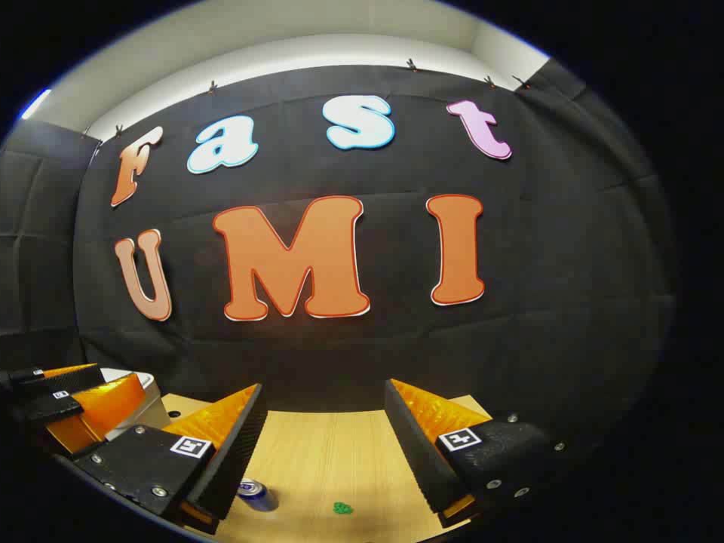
Operator: From the surface at (147, 326), how far is the surface at (274, 219)?
[1] 3119mm
[2] 1770mm
[3] 570mm
[4] 1004mm
Robot: [3]
Operator: Depth estimate for the surface at (440, 120), please.
[1] 581mm
[2] 364mm
Robot: [1]
Operator: How far from the camera would you say the surface at (208, 114) is?
[1] 146mm
[2] 278mm
[3] 76mm
[4] 531mm
Robot: [4]
Operator: Depth reading at the surface at (274, 219)?
[1] 1100mm
[2] 539mm
[3] 2245mm
Robot: [2]
Operator: The surface at (147, 326) — depth?
[1] 235mm
[2] 513mm
Robot: [2]
Operator: Can you measure the surface at (208, 114) to the surface at (348, 219)?
[1] 385mm
[2] 674mm
[3] 126mm
[4] 220mm
Robot: [2]
Operator: Need depth of the surface at (348, 219) from the camera.
[1] 550mm
[2] 54mm
[3] 253mm
[4] 116mm
Robot: [1]
